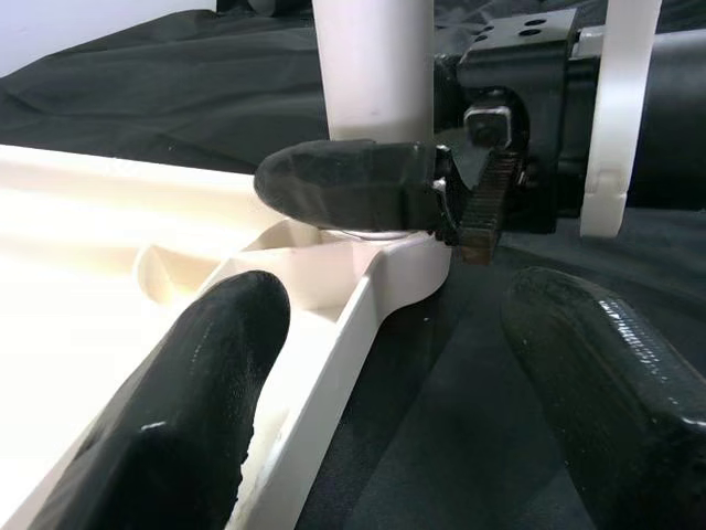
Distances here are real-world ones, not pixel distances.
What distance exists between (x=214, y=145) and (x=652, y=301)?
0.750 feet

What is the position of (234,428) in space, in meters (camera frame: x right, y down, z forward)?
(-0.019, 0.025, 0.069)

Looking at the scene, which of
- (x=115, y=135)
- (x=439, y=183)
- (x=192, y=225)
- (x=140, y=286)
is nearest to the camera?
(x=439, y=183)

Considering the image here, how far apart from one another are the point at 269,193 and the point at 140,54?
1.046 ft

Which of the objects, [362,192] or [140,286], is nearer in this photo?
[362,192]

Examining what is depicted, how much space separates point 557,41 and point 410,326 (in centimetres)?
9.5

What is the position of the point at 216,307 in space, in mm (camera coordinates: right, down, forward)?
(-24, 7, 75)

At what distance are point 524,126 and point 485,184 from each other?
0.058ft

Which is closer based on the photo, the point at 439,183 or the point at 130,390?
the point at 130,390

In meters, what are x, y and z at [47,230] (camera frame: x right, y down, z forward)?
(-0.121, -0.014, 0.173)

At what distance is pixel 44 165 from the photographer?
0.20m

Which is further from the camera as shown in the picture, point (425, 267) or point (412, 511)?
point (425, 267)

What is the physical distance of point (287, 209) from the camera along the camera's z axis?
0.457 ft

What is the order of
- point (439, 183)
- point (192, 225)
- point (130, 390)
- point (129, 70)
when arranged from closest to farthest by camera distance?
point (130, 390) → point (439, 183) → point (192, 225) → point (129, 70)

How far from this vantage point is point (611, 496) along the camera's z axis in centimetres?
6.4

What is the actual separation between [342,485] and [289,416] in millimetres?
33

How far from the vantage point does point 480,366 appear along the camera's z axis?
13.9cm

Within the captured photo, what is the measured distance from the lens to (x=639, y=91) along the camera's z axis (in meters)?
0.10

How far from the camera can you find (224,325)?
0.07 metres

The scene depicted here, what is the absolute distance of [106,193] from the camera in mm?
202

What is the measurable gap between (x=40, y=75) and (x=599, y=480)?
1.471 feet

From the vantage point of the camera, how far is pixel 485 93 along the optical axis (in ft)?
0.37

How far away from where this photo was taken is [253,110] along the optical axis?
0.29 meters
